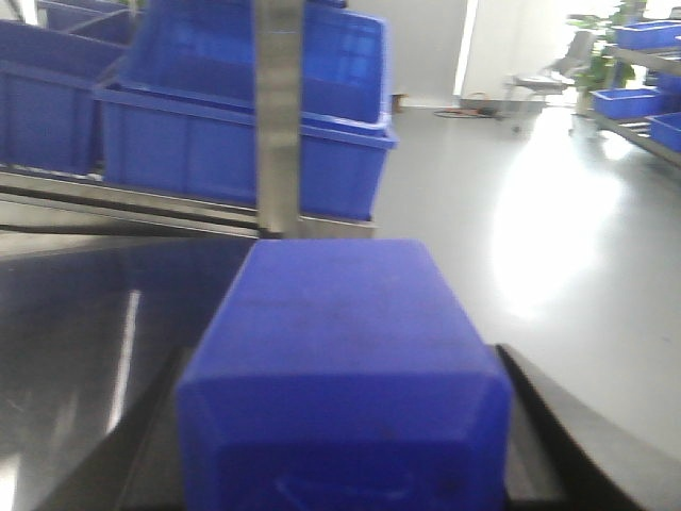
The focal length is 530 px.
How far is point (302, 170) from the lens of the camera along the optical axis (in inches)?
33.99

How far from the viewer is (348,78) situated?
110.3 centimetres

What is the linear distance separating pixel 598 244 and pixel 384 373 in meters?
2.766

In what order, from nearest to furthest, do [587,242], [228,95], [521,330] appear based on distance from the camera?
[228,95] → [521,330] → [587,242]

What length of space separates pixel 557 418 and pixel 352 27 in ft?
3.510

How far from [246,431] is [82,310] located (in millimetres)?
629

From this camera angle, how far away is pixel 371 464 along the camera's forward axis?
0.065m

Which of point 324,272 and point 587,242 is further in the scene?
point 587,242

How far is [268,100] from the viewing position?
74.8cm

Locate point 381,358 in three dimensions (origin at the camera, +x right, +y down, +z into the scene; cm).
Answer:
(0.6, 1.7, 7.5)

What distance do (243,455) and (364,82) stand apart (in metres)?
1.090

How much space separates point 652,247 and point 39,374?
8.834 ft

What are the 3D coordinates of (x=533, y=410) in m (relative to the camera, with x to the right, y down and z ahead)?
(0.033, 0.029, 0.090)

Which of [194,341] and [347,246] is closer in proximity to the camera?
[347,246]

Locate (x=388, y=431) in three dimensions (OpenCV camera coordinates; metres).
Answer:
(0.006, 0.024, 0.066)

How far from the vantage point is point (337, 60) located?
108.4 centimetres

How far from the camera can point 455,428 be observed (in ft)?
0.213

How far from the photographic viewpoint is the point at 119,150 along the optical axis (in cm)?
83.1

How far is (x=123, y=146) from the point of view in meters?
0.828

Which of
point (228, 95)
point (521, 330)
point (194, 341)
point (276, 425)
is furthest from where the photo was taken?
point (521, 330)

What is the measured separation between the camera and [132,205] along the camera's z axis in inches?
32.97

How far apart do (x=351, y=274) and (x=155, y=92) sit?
0.786 metres
